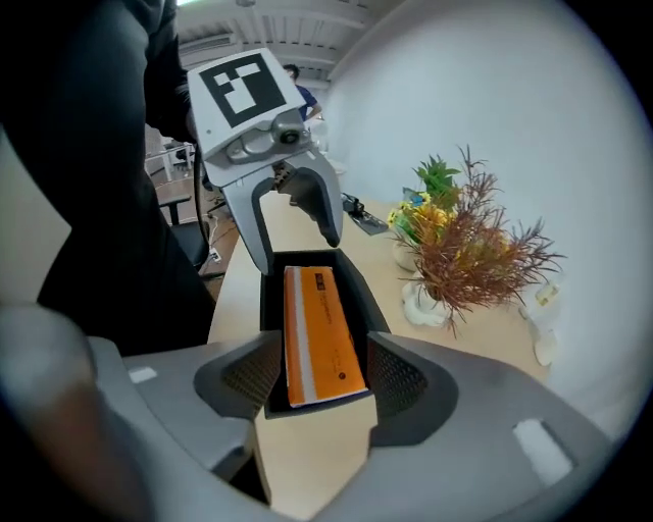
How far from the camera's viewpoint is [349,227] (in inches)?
19.60

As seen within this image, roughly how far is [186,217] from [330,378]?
2246 mm

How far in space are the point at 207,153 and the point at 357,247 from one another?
1.280 feet

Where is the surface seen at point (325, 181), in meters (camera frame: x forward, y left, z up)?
(0.158, 0.001, 0.083)

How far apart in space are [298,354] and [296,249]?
0.289 meters

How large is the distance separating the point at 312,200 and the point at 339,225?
4.5 centimetres

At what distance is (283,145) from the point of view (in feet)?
0.389

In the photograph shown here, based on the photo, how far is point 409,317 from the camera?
0.268m

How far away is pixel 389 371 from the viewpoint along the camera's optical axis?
0.212 feet

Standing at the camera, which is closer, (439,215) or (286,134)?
(286,134)

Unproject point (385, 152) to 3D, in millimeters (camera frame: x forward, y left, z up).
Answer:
(1238, -554, 1003)

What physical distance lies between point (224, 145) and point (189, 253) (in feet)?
2.854

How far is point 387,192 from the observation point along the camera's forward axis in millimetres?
1298

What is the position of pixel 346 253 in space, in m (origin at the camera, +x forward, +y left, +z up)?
(0.404, -0.052, 0.013)

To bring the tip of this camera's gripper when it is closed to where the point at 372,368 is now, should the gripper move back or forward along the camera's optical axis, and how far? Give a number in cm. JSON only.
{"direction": "back", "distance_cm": 2.7}

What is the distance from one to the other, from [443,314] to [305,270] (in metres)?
0.249

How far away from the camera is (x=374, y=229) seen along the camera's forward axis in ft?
1.660

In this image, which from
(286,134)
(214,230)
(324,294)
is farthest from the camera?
(214,230)

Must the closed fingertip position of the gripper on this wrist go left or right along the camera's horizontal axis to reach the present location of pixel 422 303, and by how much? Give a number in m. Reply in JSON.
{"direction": "right", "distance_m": 0.175}

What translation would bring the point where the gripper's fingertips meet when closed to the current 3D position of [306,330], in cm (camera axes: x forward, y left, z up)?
(4.3, 1.4, -2.2)

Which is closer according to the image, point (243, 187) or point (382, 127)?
point (243, 187)

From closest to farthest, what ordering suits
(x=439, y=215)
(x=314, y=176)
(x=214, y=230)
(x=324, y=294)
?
(x=314, y=176), (x=324, y=294), (x=439, y=215), (x=214, y=230)

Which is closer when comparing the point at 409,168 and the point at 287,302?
the point at 287,302

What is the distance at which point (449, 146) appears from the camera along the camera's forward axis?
65.0cm

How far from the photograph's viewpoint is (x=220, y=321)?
226 mm

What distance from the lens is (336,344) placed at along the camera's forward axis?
14.3 centimetres

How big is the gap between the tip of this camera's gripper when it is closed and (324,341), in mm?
48
